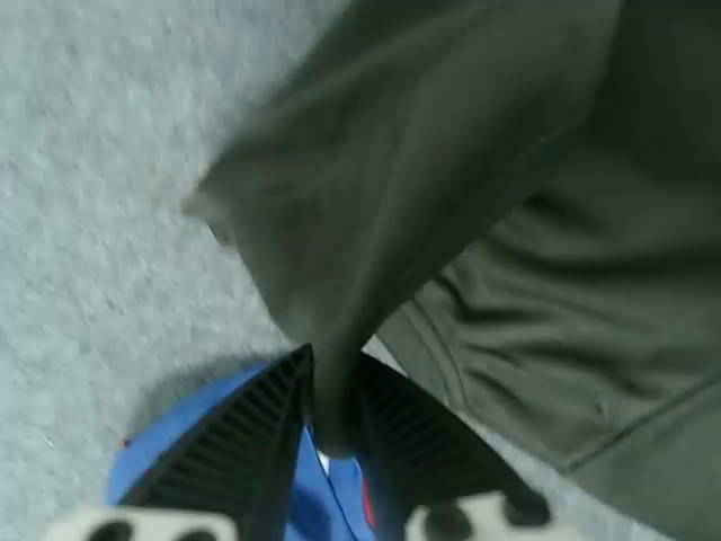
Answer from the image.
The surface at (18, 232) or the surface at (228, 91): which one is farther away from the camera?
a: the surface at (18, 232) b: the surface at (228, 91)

a

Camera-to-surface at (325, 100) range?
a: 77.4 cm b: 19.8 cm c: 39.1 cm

b

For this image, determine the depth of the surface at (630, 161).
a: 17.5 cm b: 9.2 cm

a

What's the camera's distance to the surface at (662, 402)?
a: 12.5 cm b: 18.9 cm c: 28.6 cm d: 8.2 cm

b

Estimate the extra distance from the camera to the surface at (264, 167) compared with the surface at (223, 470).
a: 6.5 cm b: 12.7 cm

b

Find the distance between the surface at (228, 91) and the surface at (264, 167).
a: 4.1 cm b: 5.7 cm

a

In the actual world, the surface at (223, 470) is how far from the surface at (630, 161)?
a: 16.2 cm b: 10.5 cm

a

